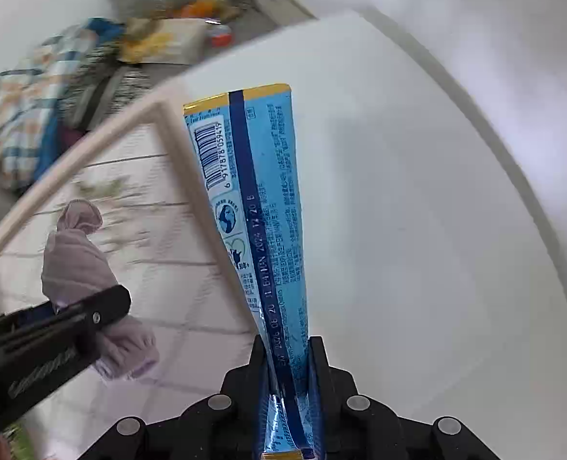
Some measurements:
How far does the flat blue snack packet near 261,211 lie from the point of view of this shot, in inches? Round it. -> Around 3in
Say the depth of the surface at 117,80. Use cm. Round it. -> Around 70cm
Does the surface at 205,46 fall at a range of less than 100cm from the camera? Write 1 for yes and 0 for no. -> 1
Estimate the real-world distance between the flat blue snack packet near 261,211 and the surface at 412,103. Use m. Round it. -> Around 0.28m
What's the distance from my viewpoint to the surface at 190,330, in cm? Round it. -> Around 24cm
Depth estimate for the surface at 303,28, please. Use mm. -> Around 334mm
